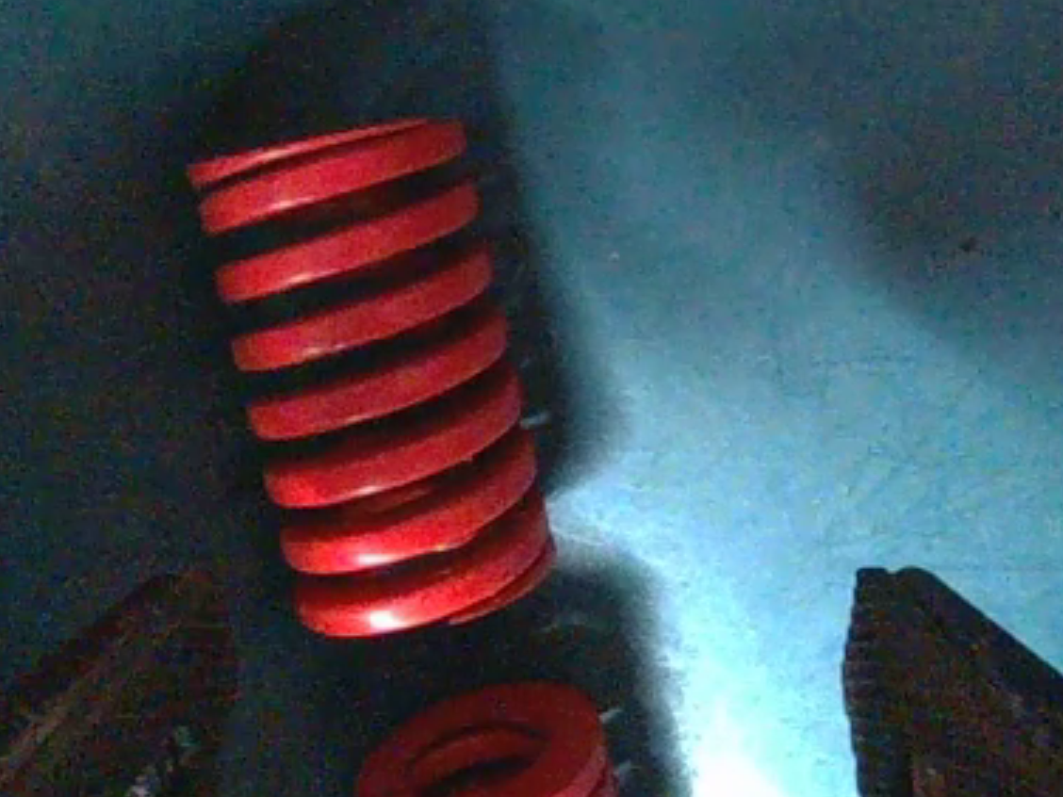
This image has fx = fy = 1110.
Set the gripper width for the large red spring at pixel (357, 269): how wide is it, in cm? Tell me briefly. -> The large red spring at pixel (357, 269) measures 2.7 cm across.
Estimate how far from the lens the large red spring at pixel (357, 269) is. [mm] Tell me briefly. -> The camera is separated from the large red spring at pixel (357, 269) by 108 mm.
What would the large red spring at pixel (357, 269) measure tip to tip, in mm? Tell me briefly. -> The estimated length of the large red spring at pixel (357, 269) is 50 mm.
